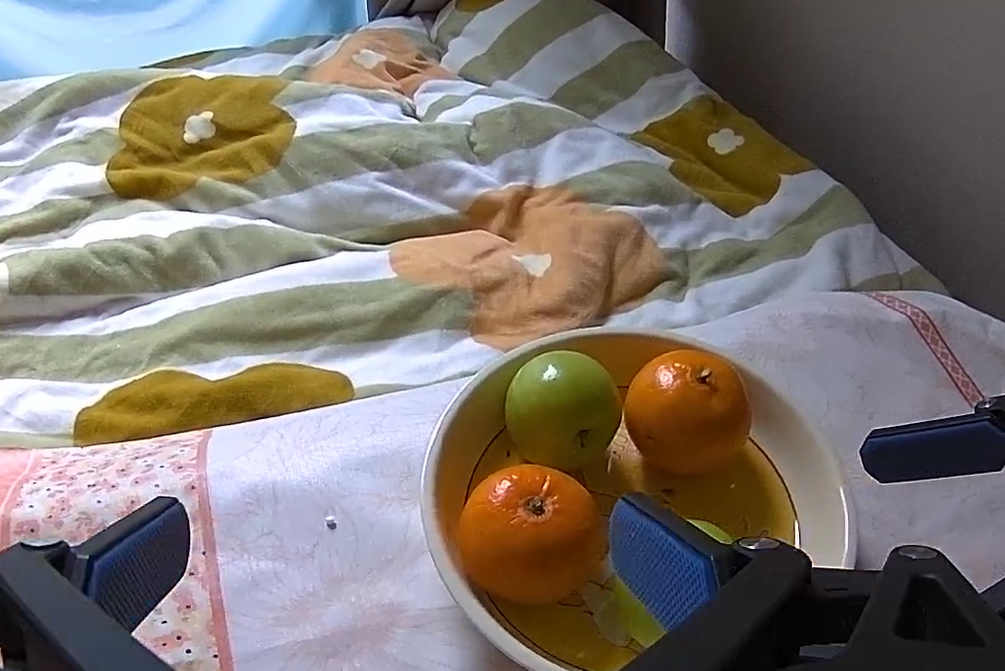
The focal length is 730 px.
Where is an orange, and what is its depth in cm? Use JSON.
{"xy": [527, 532], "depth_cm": 26.8}
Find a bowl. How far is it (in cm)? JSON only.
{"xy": [782, 488], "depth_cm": 31.9}
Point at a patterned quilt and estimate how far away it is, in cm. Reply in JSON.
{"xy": [223, 237], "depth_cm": 77.3}
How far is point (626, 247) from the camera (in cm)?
73.4
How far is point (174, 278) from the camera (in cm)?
74.7
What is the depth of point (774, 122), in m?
1.12
